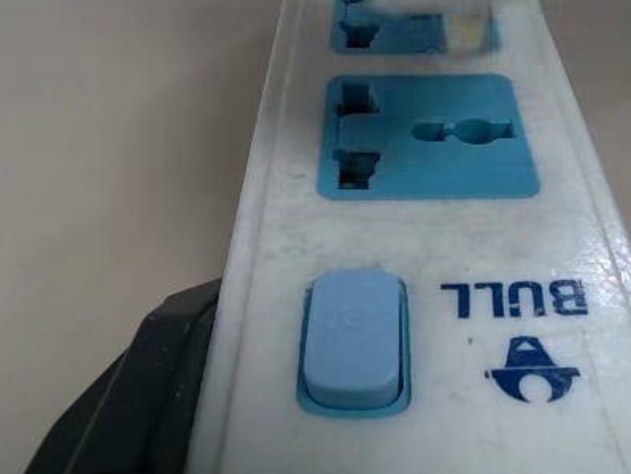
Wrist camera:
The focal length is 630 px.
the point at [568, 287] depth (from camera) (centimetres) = 7
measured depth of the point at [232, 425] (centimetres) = 7
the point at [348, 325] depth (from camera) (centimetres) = 7
